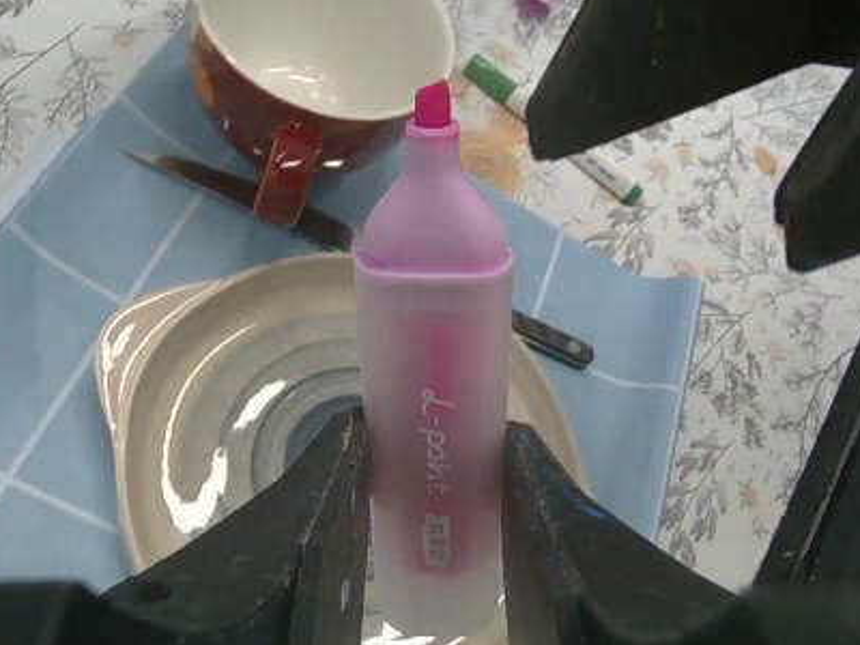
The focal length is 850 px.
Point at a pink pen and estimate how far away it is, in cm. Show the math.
Location: (433, 256)
Edge pixels: (362, 360), (508, 360)
Apparent span = 508 - 362 = 146 px
Real span ≈ 2.2 cm
Distance = focal length * real span / apparent span = 850 * 2.2 / 146 = 12.8 cm
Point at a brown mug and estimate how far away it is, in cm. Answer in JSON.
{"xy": [319, 35], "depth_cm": 39.7}
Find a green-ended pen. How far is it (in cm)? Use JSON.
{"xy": [482, 69], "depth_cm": 46.9}
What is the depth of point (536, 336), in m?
0.40
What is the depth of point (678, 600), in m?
0.07
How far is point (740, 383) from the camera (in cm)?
45.3
